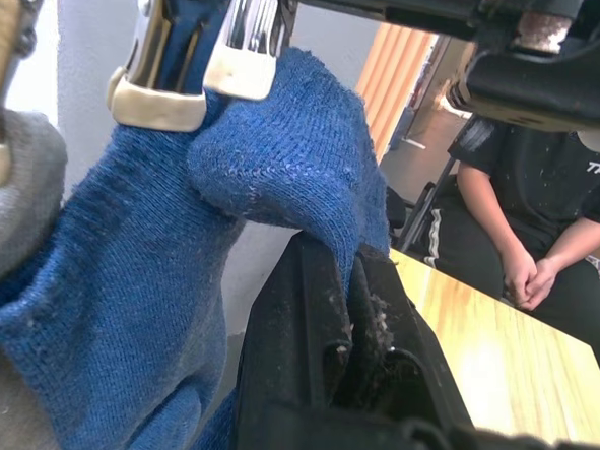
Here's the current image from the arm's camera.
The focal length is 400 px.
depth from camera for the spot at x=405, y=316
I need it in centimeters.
6.8
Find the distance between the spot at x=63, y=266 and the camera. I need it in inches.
3.0
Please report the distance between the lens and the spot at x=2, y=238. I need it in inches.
2.6
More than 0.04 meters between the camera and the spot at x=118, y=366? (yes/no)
Yes
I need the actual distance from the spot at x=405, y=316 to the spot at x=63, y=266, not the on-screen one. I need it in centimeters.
6.5
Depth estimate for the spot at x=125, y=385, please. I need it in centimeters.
9.1
